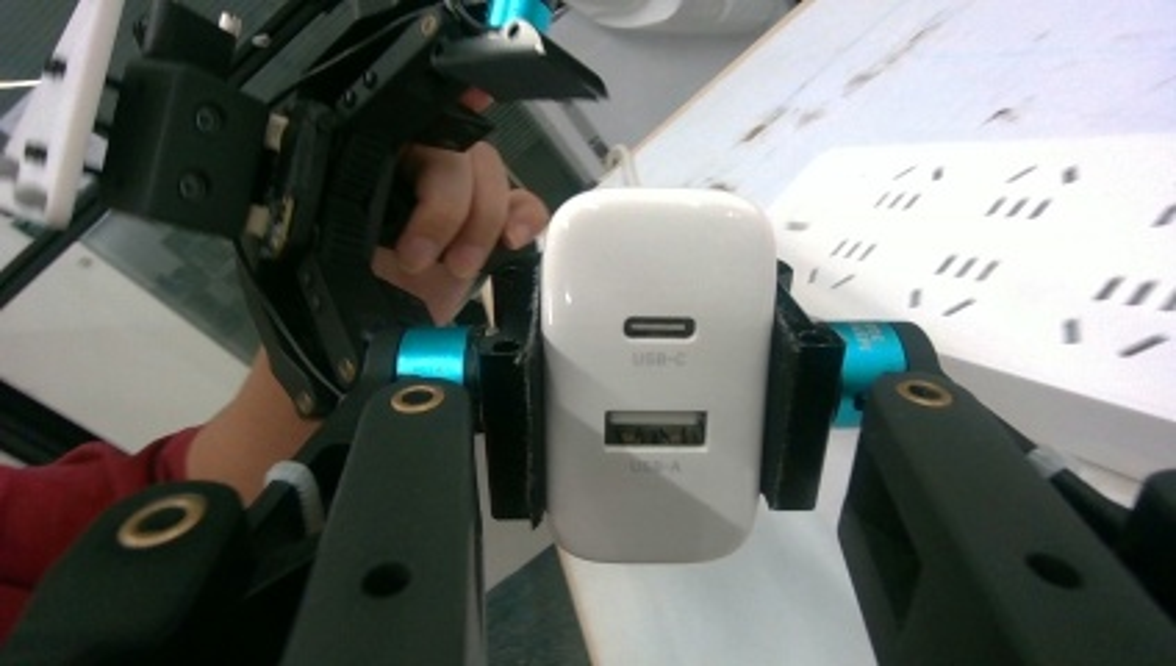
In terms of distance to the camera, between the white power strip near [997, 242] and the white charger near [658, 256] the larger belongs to the white power strip.
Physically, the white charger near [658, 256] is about 6 centimeters in length.
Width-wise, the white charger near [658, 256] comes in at 3 centimeters.
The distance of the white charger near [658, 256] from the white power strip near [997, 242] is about 14 centimeters.
